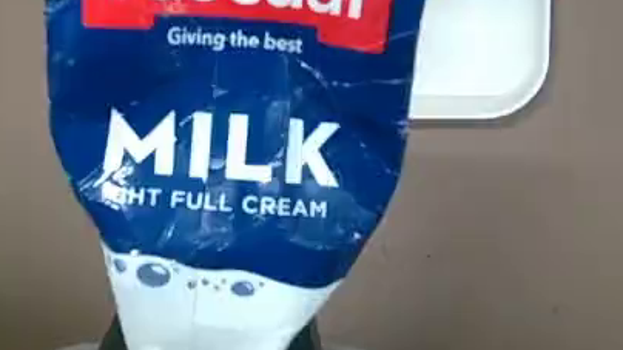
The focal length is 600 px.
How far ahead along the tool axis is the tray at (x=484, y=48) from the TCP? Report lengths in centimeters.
Around 20.1 cm.
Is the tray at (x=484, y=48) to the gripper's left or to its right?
Right.
